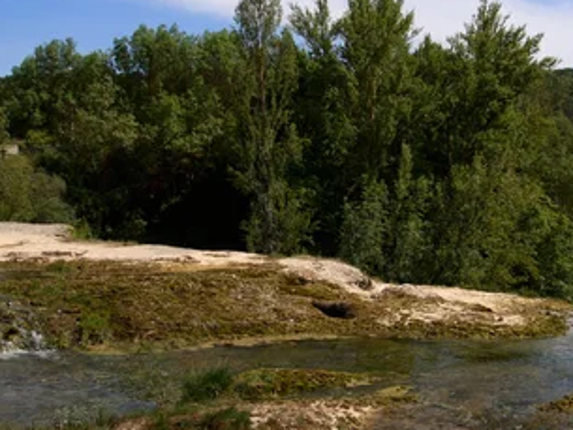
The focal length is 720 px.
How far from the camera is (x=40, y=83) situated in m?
59.6

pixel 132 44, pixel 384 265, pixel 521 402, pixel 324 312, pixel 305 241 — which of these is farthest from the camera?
pixel 132 44

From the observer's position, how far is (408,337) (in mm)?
15914

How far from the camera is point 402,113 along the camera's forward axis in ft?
99.7

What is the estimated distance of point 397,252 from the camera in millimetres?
24624

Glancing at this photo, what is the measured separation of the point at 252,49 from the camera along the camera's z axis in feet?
97.7

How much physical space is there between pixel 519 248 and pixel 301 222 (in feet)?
27.9

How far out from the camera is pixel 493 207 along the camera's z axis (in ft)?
81.3

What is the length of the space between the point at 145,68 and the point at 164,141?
54.1 feet

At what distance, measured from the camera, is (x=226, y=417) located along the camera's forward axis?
354 inches

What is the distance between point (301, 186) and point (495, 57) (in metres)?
10.2

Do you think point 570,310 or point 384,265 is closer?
point 570,310

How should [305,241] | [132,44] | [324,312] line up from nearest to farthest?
[324,312]
[305,241]
[132,44]

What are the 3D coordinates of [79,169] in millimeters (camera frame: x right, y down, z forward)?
(-10438, -2329, 37982)

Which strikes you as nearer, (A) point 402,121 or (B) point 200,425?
(B) point 200,425

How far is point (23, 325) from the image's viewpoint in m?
14.3

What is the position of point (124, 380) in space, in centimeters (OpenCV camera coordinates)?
(-252, 260, 1174)

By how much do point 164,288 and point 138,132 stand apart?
22473 mm

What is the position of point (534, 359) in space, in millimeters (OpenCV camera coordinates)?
(4875, 2850, 13758)

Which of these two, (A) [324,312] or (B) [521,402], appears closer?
(B) [521,402]

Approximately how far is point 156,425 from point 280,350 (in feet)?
19.1

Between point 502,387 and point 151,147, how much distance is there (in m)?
28.1

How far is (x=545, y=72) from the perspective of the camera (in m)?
31.9
